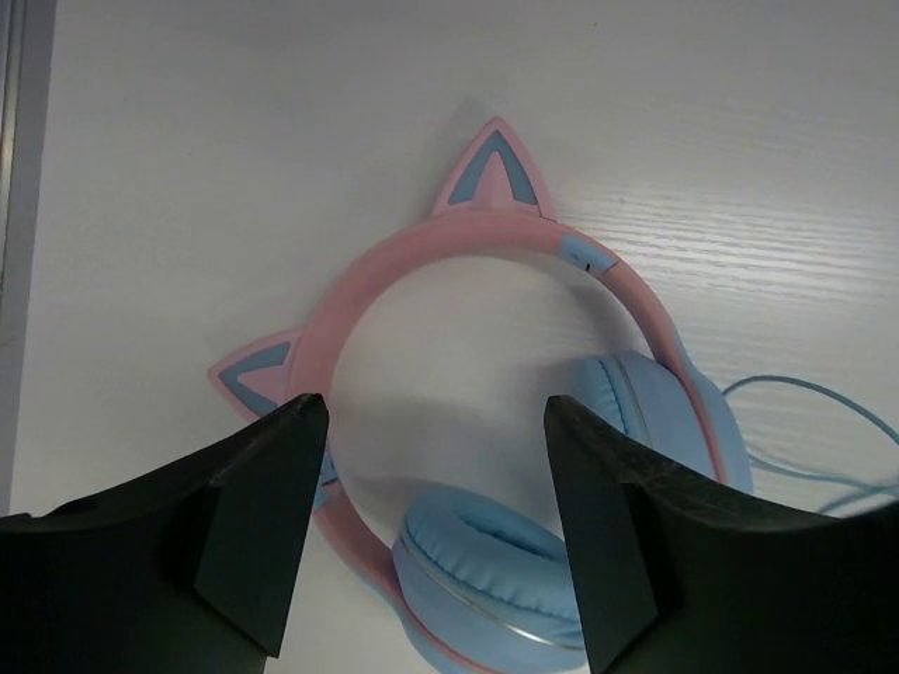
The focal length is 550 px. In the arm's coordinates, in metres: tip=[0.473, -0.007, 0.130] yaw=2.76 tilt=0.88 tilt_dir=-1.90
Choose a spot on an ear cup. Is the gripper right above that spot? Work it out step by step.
Ear cup: pixel (485, 576)
Going straight down, the gripper lands at: (454, 377)
Error right in the picture ≈ 0.014 m
Error up in the picture ≈ -0.065 m
Picture right, in the arm's axes = (cos(yaw), sin(yaw)) = (cos(2.76), sin(2.76)) = (-0.928, 0.372)
Picture up, in the arm's axes = (-sin(yaw), cos(yaw)) = (-0.372, -0.928)
Move = error right × picture right + error up × picture up = 0.014 × (-0.928, 0.372) + (-0.065) × (-0.372, -0.928) = (0.011, 0.066) m
New position = tip + move = (0.473, -0.007) + (0.011, 0.066) = (0.484, 0.059) m
Distance to move = √(0.011² + 0.066²) = 0.067 m
Lined up (within 0.02 m)? 0.067 ≥ 0.02, so no
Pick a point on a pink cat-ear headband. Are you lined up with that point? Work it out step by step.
Pink cat-ear headband: pixel (495, 204)
Going straight down, the gripper lands at: (454, 377)
Error right in the picture ≈ 0.018 m
Error up in the picture ≈ 0.073 m
Picture right, in the arm's axes = (cos(yaw), sin(yaw)) = (cos(2.76), sin(2.76)) = (-0.928, 0.372)
Picture up, in the arm's axes = (-sin(yaw), cos(yaw)) = (-0.372, -0.928)
Move = error right × picture right + error up × picture up = 0.018 × (-0.928, 0.372) + 0.073 × (-0.372, -0.928) = (-0.044, -0.061) m
New position = tip + move = (0.473, -0.007) + (-0.044, -0.061) = (0.429, -0.068) m
Distance to move = √((-0.044)² + (-0.061)²) = 0.075 m
Lined up (within 0.02 m)? 0.075 ≥ 0.02, so no
